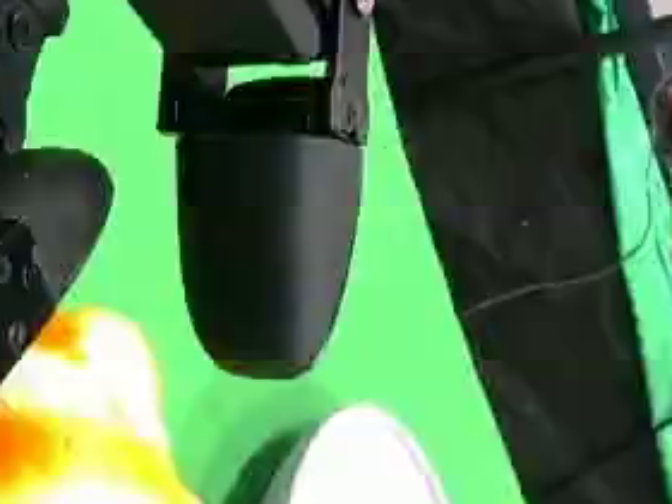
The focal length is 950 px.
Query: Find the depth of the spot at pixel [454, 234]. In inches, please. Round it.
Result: 41 in from the camera.
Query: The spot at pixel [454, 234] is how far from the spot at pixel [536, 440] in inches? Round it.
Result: It comes to 10 in.
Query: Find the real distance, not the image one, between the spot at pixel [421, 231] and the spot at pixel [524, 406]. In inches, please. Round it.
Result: They're about 22 in apart.
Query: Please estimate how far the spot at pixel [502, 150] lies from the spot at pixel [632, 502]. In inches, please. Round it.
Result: 16 in
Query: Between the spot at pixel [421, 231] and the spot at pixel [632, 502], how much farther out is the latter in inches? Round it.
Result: The gap is 20 in.
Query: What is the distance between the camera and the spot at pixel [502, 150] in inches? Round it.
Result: Close to 39 in.
